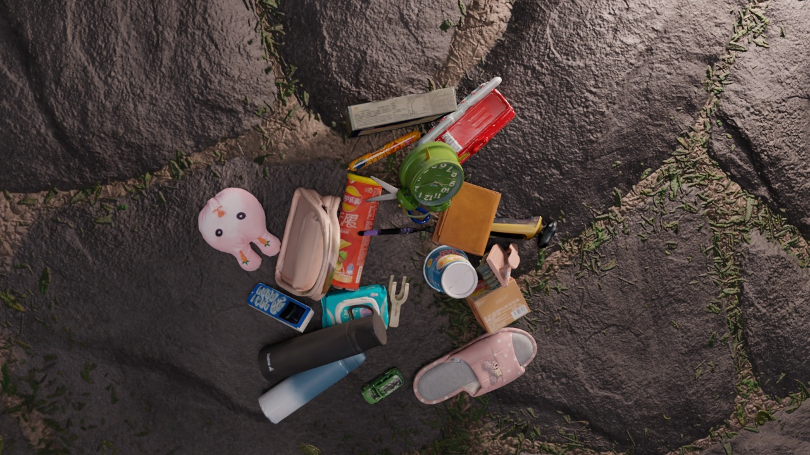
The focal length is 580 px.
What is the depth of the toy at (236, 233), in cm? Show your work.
Opposite edges: (209, 199), (259, 266)
True size across the view ≈ 15.7 cm
Size in the image = sqrt((259 - 209)^2 + (266 - 199)^2) = 84 px
Depth = focal length * true size / size in the image = 580 * 15.7 / 84 = 108.4 cm
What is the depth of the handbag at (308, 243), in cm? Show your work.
Opposite edges: (323, 196), (298, 296)
True size across the view ≈ 18.2 cm
Size in the image = sqrt((323 - 298)^2 + (296 - 196)^2) = 103 px
Depth = focal length * true size / size in the image = 580 * 18.2 / 103 = 102.5 cm
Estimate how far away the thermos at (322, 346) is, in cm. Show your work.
Opposite edges: (259, 368), (385, 327)
True size across the view ≈ 25.1 cm
Size in the image = sqrt((385 - 259)^2 + (368 - 327)^2) = 133 px
Depth = focal length * true size / size in the image = 580 * 25.1 / 133 = 109.5 cm
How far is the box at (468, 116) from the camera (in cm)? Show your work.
Opposite edges: (421, 145), (495, 77)
True size across the view ≈ 19.0 cm
Size in the image = sqrt((495 - 421)^2 + (145 - 77)^2) = 100 px
Depth = focal length * true size / size in the image = 580 * 19.0 / 100 = 110.2 cm
